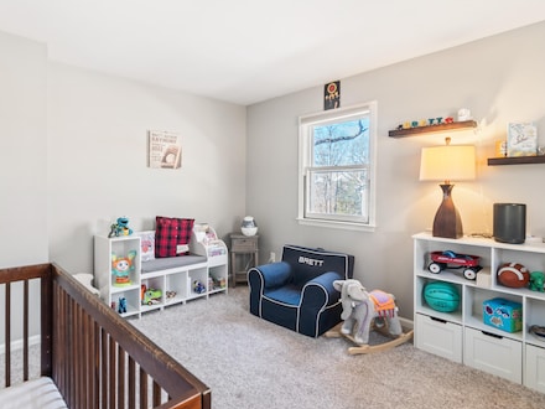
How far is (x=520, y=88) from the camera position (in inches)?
100

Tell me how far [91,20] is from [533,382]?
3691mm

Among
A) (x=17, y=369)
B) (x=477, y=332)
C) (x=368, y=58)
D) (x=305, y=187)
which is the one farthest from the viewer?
(x=305, y=187)

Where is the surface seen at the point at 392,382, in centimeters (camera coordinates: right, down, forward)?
(74, 113, 223)

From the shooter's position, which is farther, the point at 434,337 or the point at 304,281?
the point at 304,281

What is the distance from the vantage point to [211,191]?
4.14 metres

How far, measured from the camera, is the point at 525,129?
2.47m

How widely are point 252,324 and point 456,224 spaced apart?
6.02 feet

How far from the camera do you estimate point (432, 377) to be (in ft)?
7.62

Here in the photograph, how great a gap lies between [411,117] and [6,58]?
10.7 ft

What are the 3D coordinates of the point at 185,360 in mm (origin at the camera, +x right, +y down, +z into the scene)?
(-637, 1114, 2337)

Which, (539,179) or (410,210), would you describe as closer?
(539,179)

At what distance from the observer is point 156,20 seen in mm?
2199

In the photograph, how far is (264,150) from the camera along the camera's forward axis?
4295 millimetres

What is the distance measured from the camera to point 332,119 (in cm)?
363

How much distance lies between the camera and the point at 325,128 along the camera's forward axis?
149 inches

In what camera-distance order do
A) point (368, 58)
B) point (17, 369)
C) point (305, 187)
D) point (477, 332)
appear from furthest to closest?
1. point (305, 187)
2. point (368, 58)
3. point (477, 332)
4. point (17, 369)

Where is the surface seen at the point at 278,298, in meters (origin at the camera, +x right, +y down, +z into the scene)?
(0.03, 0.84, 3.04)

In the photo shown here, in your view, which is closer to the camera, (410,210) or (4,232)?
(4,232)

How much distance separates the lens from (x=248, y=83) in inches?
140

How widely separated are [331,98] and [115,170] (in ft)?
7.77

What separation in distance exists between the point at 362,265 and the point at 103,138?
2.87 meters

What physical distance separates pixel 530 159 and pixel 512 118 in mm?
372
